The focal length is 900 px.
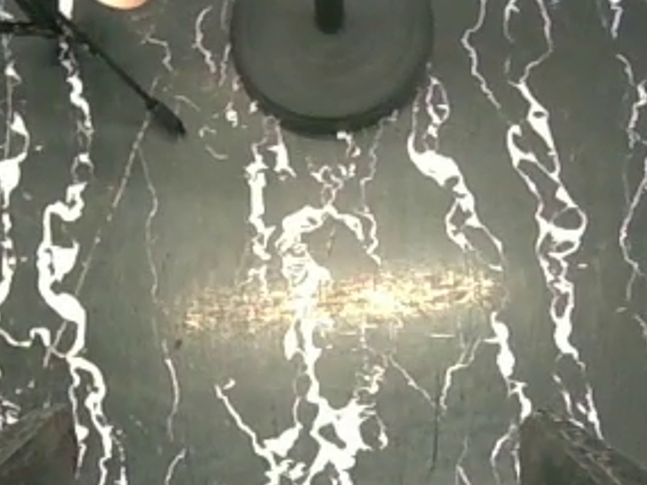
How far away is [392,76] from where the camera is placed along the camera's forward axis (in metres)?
0.505

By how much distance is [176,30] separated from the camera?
1.742 feet

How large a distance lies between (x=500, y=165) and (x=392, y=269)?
8.4cm

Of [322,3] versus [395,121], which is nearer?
[322,3]

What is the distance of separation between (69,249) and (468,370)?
0.233 m

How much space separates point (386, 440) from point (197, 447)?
0.337ft

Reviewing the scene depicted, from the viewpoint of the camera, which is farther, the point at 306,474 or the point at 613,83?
the point at 613,83

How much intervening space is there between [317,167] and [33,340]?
188mm

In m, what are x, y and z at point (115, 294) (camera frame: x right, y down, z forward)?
(-0.117, 0.030, 0.499)

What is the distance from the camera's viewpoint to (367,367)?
1.587 ft

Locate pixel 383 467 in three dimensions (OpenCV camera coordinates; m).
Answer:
(0.032, 0.121, 0.472)

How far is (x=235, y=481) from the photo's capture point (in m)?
0.474

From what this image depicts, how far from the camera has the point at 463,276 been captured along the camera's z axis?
0.492 meters

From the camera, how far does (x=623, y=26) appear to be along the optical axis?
1.697ft

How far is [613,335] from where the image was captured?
0.481 m

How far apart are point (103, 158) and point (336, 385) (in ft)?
0.613

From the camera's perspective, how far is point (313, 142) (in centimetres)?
51.2

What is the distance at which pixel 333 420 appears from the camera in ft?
1.571

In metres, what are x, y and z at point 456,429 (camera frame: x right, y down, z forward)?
(0.071, 0.100, 0.474)

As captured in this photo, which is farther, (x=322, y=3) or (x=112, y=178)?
(x=112, y=178)

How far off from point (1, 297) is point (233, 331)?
13.5cm
